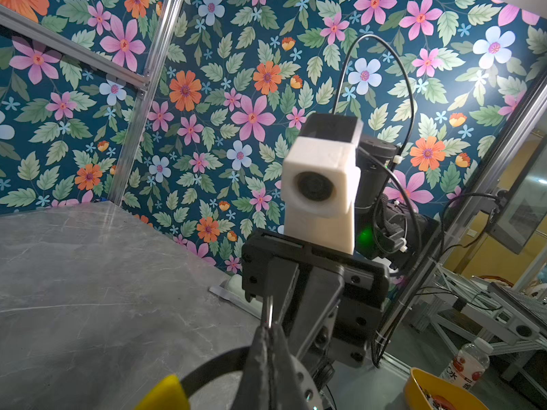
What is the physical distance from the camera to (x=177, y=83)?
0.758 meters

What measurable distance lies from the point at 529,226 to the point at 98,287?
1.054m

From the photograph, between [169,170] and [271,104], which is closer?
[271,104]

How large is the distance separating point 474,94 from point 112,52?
969 millimetres

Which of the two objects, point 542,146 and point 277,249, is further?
point 542,146

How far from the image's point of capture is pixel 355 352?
15.6 centimetres

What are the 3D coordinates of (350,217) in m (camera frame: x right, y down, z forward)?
(0.046, 0.007, 0.139)

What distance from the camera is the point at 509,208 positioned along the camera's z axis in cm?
49.2

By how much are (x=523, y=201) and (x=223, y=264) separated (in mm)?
820

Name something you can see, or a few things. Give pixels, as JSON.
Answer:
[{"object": "keyring", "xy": [218, 360]}, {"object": "small silver ring", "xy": [270, 313]}]

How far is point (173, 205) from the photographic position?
2.696 feet

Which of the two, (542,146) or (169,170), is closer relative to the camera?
(542,146)

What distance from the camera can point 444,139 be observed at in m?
0.626

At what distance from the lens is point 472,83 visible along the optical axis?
59.5 cm

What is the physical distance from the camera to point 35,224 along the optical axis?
1.806 feet

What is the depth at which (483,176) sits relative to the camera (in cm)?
60.0

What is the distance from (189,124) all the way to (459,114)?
0.790 meters

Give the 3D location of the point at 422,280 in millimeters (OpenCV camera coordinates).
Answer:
(400, 190, 620)
